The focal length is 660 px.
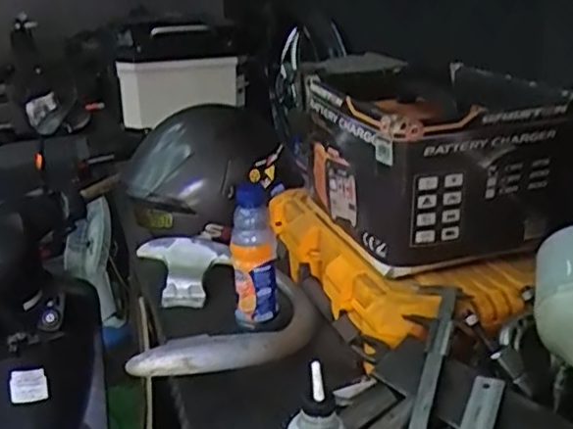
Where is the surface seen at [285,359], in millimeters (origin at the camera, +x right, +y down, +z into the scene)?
(-2, 189, 858)

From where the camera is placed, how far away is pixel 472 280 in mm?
826

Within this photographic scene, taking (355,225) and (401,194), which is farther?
(355,225)

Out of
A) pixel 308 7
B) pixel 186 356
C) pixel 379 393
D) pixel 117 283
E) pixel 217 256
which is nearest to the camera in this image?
pixel 379 393

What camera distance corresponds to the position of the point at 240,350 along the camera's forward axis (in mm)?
830

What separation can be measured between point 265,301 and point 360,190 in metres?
0.212

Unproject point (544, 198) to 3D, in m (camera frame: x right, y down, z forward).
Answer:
(0.328, -0.021, 0.860)

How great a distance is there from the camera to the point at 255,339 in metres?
0.838

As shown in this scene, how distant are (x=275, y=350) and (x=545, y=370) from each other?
31.7 centimetres

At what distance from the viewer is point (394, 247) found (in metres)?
0.842

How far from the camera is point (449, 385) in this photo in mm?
676

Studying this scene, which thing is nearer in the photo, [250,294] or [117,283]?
[250,294]

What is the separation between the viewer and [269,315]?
95.7cm

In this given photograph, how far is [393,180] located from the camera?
2.670 feet

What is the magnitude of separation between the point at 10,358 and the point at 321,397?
1.084 m

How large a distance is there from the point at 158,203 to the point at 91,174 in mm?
745

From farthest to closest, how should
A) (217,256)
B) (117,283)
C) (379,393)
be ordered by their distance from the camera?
(117,283)
(217,256)
(379,393)

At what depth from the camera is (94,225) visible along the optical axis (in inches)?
94.18

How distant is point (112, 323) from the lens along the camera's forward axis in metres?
2.574

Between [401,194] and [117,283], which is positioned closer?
[401,194]

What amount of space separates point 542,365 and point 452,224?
0.193m

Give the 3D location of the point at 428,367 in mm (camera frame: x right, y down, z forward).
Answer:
(147, 159, 693)

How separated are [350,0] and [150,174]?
0.667m
